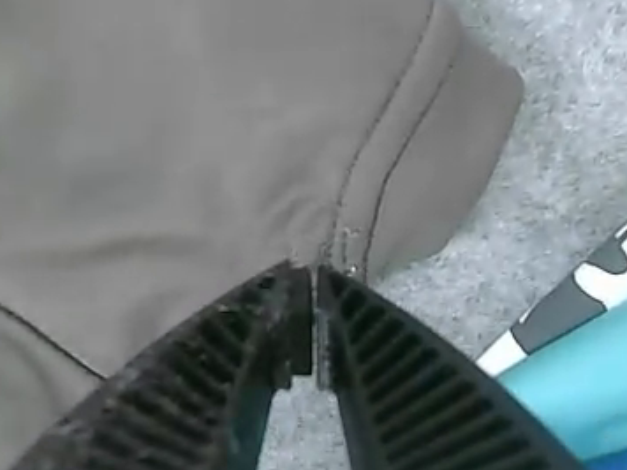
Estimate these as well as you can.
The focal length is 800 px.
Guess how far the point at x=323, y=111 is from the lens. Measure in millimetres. 168
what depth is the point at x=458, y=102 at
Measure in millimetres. 167
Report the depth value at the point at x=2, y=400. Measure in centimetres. 21
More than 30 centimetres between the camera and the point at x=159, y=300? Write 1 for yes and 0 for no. 0
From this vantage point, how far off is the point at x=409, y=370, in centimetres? 11
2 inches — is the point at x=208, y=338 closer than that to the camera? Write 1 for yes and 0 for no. 0
